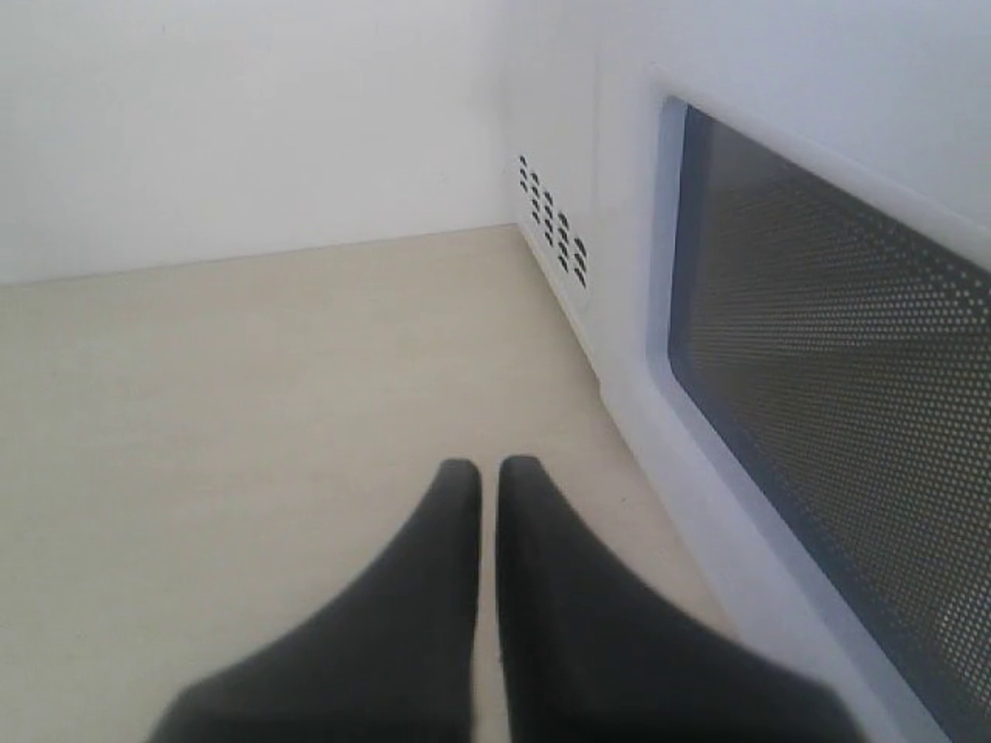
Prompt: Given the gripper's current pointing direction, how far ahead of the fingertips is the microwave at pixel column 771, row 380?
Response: 15.0 centimetres

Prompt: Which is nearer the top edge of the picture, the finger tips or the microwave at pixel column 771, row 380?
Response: the microwave at pixel column 771, row 380

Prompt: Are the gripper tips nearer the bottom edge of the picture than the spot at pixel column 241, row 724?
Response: no

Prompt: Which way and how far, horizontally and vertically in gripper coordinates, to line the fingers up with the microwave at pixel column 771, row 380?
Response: right: 9.8 centimetres; down: 3.8 centimetres

